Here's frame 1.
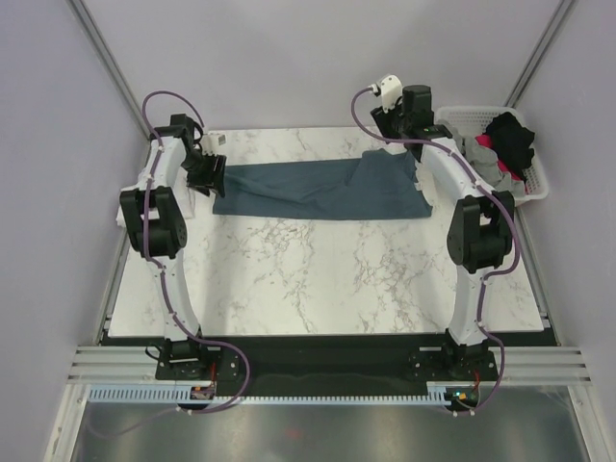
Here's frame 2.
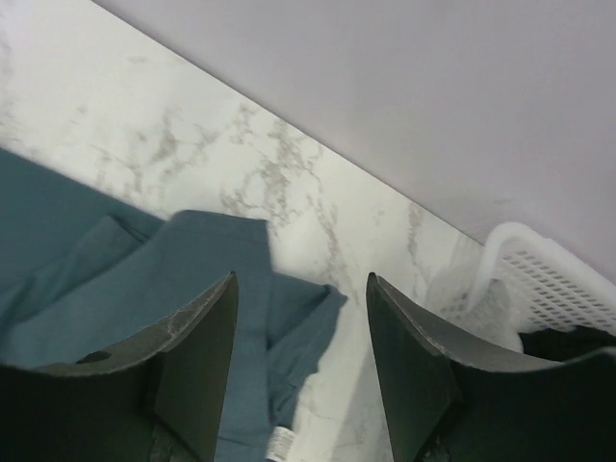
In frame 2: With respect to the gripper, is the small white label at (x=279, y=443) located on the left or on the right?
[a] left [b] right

a

